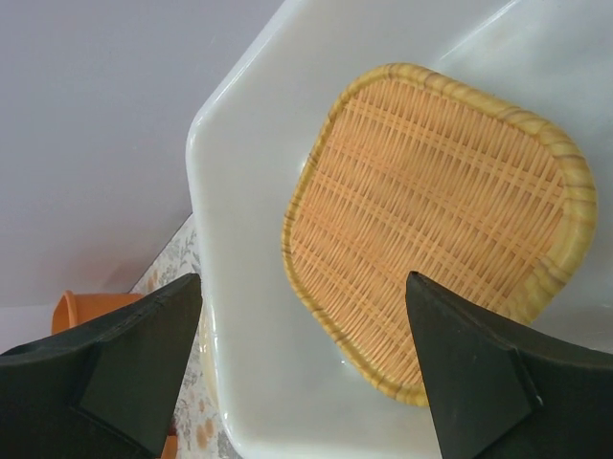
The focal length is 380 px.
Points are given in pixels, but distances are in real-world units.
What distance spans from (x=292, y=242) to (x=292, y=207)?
0.099 ft

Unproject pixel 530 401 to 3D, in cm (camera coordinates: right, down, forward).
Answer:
(4.0, 3.0, 6.6)

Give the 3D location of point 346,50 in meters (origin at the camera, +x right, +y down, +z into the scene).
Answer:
(0.030, -0.138, 0.280)

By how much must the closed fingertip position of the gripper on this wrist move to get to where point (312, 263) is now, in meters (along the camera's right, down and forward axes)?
(0.006, 0.006, 0.169)

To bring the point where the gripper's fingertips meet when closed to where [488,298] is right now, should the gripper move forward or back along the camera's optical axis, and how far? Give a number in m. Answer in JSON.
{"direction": "forward", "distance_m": 0.063}

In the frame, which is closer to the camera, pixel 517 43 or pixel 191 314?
pixel 191 314

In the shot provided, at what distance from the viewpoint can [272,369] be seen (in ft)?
1.095

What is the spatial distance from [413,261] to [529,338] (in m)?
0.176

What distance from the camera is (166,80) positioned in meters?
0.403

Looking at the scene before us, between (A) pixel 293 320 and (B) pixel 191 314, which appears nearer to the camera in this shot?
(B) pixel 191 314

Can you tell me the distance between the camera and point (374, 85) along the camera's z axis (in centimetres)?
26.4

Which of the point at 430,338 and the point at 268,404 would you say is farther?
the point at 268,404

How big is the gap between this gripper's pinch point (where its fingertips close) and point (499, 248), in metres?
0.124

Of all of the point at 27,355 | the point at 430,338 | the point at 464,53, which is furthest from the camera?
the point at 464,53

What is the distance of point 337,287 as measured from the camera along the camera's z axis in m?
0.301

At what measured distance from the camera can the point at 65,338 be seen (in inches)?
3.23

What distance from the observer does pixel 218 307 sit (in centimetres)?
33.1

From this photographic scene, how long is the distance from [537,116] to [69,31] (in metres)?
0.370

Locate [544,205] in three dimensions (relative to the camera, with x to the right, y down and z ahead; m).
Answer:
(0.121, -0.015, 0.190)

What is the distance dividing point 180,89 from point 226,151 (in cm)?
11.3

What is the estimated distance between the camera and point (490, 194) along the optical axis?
21.4 centimetres

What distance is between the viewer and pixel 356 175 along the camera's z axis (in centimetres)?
28.8

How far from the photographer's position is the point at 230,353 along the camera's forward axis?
321mm

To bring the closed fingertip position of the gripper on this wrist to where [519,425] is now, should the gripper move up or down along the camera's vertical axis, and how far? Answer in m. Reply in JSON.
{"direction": "down", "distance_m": 0.017}

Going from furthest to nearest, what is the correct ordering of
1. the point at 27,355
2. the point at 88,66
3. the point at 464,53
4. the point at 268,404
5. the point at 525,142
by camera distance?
the point at 88,66 → the point at 268,404 → the point at 464,53 → the point at 525,142 → the point at 27,355

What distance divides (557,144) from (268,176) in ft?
0.878

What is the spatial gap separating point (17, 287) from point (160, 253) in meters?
0.304
